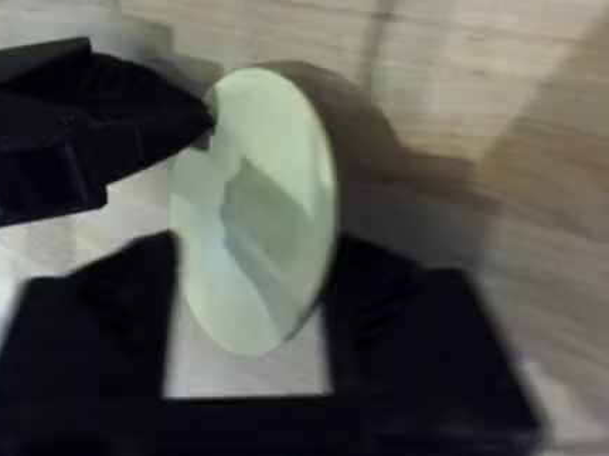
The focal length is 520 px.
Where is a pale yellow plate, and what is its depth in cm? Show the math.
Location: (252, 204)
Edges: (253, 68), (253, 353)
Size in the image = 353 - 68 = 285 px
Physical size: about 11.0 cm
Depth = focal length * physical size / size in the image = 520 * 11.0 / 285 = 20.1 cm
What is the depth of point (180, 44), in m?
0.233
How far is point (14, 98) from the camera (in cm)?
19.4
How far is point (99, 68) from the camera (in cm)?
22.4
